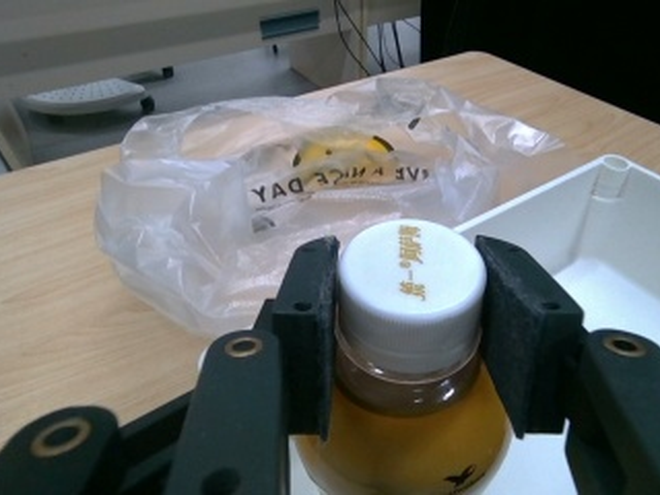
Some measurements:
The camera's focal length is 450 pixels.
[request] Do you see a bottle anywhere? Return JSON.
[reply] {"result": true}
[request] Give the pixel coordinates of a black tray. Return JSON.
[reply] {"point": null}
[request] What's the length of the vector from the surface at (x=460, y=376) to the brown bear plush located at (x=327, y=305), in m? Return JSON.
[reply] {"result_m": null}
